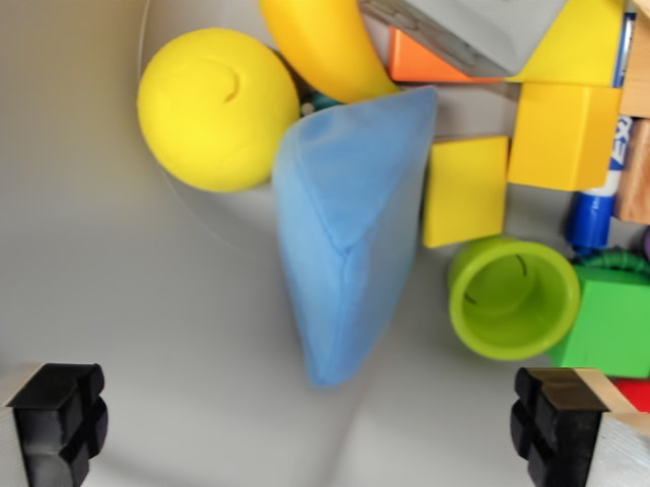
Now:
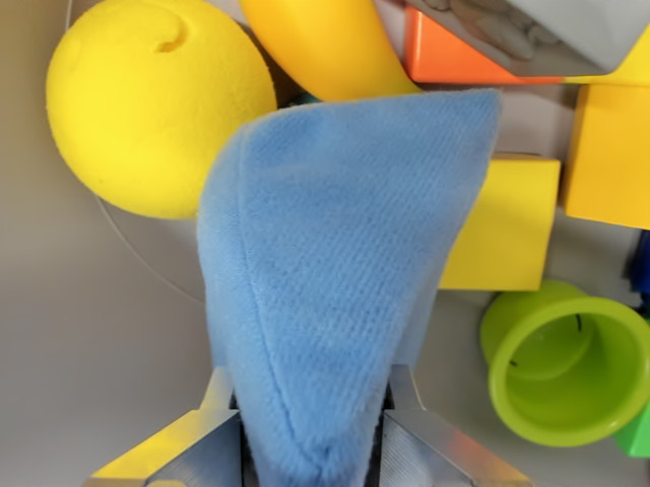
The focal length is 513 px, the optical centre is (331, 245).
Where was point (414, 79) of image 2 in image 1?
[394, 79]
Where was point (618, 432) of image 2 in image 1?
[552, 352]
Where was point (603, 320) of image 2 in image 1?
[538, 262]
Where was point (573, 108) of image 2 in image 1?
[516, 101]
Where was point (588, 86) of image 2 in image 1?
[522, 84]
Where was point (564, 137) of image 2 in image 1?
[510, 122]
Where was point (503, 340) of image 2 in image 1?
[460, 275]
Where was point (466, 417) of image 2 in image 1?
[437, 345]
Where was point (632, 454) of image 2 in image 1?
[563, 366]
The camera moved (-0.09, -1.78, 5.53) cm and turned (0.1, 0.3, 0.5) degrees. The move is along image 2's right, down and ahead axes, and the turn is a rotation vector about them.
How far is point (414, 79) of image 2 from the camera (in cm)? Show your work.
Match in image 1: (394, 79)
Lens distortion: small
Corrected for the turn = (394, 79) rotated by (-0.1, -0.3, -0.5) degrees = (390, 80)
Disparity in x = 390 - 414 = -24 px
Pixels from centre = 390 - 331 = 59 px
Depth = (focal length × move right - pixels from centre × move ahead) / disparity = (513 × (-0.09) - 59 × 5.53) / (-24) = (-46.17 - 326.27) / (-24) = -372.44 / (-24) = 15.5 cm
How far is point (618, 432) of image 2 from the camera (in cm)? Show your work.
Match in image 1: (552, 352)
Lens distortion: small
Corrected for the turn = (552, 352) rotated by (-0.1, -0.3, -0.5) degrees = (550, 351)
Disparity in y = 351 - 432 = -81 px
Pixels from centre = 351 - 245 = 106 px
Depth = (focal length × move down - pixels from centre × move ahead) / disparity = (513 × (-1.78) - 106 × 5.53) / (-81) = (-913.14 - 586.18) / (-81) = -1499.32 / (-81) = 18.5 cm
